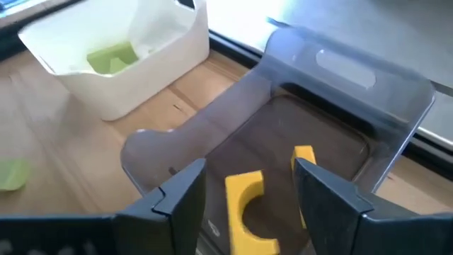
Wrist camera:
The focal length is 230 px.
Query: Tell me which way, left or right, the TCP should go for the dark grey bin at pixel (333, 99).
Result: right
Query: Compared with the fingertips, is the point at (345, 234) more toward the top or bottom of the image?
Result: bottom
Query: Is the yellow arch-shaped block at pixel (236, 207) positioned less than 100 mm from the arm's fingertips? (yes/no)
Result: yes
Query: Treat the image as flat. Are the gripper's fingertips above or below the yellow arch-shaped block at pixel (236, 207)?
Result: above
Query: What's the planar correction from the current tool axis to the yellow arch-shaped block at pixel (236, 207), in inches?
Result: left by 0.3, then down by 2.3
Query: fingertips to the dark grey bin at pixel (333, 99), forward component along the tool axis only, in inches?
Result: 5.6
